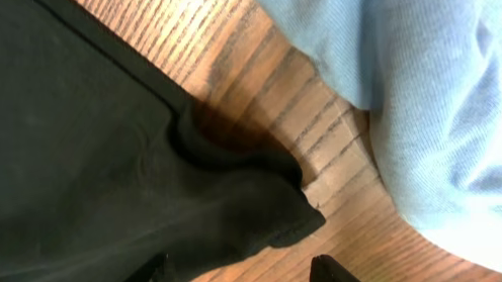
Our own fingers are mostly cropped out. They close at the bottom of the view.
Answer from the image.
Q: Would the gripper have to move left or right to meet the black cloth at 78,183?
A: left
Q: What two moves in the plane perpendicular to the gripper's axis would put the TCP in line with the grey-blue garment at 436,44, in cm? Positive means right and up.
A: +4.8, +6.2
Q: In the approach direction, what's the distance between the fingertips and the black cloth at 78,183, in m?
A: 0.065
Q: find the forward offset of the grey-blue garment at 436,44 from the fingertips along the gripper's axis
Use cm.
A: 1.2
